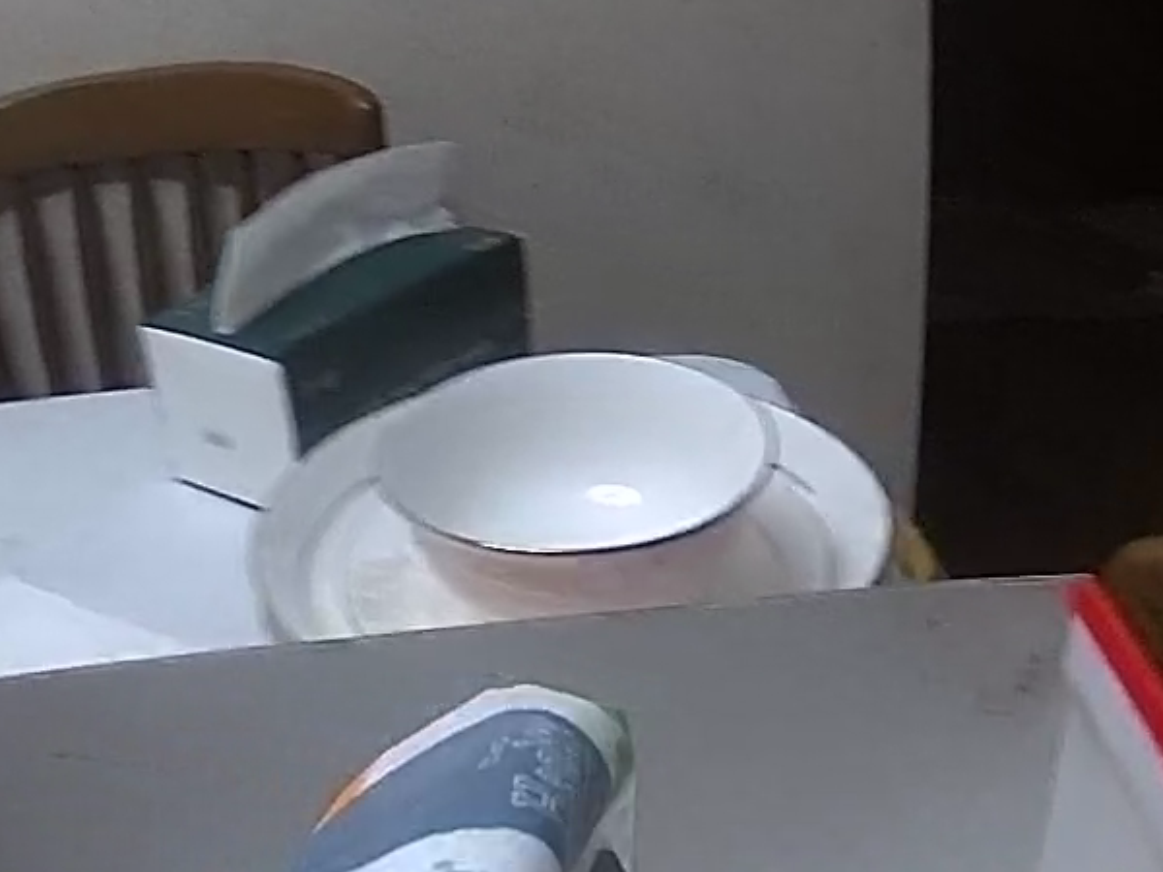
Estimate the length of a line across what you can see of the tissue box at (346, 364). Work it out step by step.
Physical size ≈ 16.1 cm
Edge pixels: (163, 418), (528, 312)
Size in the image = √((528 − 163)² + (418 − 312)²) = 380 px
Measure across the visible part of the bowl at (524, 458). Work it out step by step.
Physical size ≈ 11.5 cm
Edge pixels: (378, 479), (773, 434)
Size in the image = √((773 − 378)² + (479 − 434)²) = 398 px
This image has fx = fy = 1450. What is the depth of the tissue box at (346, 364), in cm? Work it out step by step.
Depth = focal length × physical size ÷ size in the image = 1450 × 16.1 ÷ 380 = 61.4 cm
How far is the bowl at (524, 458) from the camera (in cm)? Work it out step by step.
Depth = focal length × physical size ÷ size in the image = 1450 × 11.5 ÷ 398 = 41.9 cm
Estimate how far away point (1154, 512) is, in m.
1.838
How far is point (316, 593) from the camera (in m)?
0.451
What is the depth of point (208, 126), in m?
1.173
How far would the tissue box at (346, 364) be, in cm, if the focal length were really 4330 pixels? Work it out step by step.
Depth = focal length × physical size ÷ size in the image = 4330 × 16.1 ÷ 380 = 183.5 cm
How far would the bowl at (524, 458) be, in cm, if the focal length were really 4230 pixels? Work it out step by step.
Depth = focal length × physical size ÷ size in the image = 4230 × 11.5 ÷ 398 = 122.2 cm
